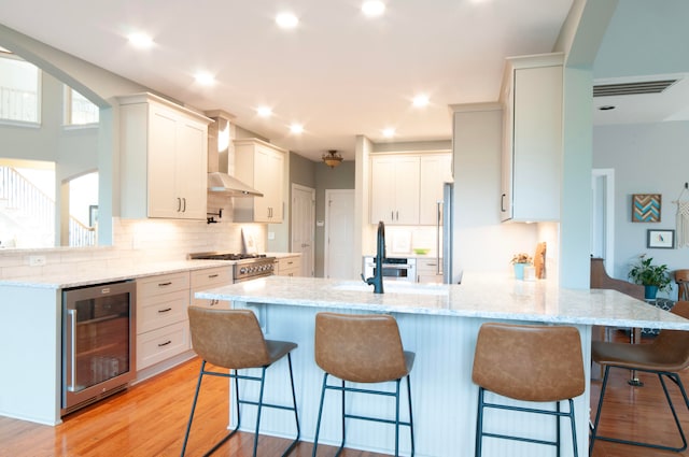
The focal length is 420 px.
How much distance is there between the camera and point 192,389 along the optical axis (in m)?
3.32

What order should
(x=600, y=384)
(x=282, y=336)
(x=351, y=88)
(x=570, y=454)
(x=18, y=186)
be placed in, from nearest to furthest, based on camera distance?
1. (x=570, y=454)
2. (x=282, y=336)
3. (x=600, y=384)
4. (x=351, y=88)
5. (x=18, y=186)

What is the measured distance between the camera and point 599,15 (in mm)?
2252

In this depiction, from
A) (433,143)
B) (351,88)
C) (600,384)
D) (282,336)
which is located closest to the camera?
(282,336)

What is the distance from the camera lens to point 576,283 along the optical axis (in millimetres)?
2729

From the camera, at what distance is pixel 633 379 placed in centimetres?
356

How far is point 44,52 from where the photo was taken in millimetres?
3262

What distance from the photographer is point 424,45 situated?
3234mm

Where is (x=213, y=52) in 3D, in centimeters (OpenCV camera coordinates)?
(-106, -143, 340)

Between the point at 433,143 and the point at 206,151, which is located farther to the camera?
the point at 433,143

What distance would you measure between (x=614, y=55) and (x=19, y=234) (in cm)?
935

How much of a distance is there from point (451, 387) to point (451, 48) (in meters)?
2.50

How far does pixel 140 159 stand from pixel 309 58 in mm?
1810

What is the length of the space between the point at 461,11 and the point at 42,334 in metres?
3.44

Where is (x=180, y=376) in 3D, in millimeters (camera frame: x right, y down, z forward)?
(-1410, 1276, 3611)

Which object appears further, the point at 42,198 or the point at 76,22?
the point at 42,198

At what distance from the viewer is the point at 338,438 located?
8.13 feet

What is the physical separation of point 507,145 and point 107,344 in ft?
11.2

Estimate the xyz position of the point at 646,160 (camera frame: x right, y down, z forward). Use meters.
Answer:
(3.84, -0.86, 5.34)

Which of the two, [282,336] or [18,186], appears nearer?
[282,336]

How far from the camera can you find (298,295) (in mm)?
2314

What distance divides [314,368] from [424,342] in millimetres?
677

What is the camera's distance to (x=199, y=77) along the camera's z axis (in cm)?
396
